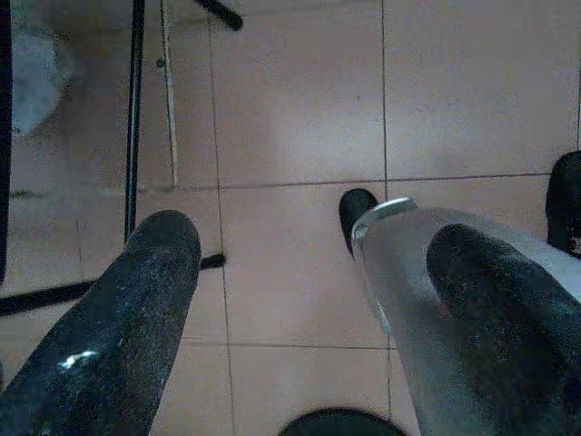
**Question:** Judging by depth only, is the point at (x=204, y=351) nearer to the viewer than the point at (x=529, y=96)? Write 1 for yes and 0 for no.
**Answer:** 0

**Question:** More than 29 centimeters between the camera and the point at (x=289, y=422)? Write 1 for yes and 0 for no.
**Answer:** 1

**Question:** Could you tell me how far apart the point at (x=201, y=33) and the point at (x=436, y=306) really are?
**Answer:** 62 centimeters

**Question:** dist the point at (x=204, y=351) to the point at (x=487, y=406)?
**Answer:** 66 centimeters

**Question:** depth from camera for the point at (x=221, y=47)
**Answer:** 60 centimeters

